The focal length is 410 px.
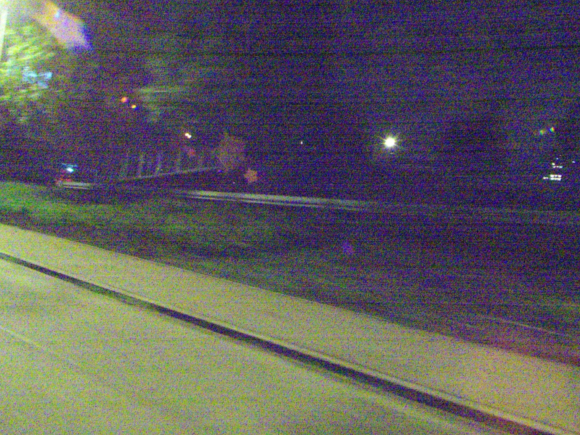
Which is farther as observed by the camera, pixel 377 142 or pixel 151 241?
pixel 377 142

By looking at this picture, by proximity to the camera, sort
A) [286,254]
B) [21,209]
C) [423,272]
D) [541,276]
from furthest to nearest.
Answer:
[21,209] > [286,254] > [423,272] > [541,276]

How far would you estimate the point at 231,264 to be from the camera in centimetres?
952

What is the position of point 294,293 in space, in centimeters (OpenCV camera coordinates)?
(8, 139, 790)

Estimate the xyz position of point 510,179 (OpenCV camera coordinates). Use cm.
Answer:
(1003, -167, 1915)

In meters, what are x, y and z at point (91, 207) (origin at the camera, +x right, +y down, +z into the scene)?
(-6.92, -0.33, 14.21)

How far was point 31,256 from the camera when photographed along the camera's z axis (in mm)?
8501

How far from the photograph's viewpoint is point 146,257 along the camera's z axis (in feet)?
33.4

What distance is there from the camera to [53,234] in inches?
486

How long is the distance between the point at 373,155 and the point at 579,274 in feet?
69.7

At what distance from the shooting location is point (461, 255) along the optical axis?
873 cm

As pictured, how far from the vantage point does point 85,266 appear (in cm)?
817

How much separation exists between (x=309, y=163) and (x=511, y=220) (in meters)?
14.2

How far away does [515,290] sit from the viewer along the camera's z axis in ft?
23.1

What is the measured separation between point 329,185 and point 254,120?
12484 mm

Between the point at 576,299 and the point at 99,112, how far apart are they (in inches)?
649

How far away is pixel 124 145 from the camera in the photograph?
3341 cm

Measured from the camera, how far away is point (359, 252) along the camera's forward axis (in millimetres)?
9636

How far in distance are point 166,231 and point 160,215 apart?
220 centimetres

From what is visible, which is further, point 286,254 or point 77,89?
point 77,89

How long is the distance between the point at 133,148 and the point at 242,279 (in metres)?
27.5

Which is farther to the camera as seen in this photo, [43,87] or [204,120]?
[43,87]

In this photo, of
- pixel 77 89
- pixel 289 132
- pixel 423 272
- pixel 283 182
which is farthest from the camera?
pixel 283 182
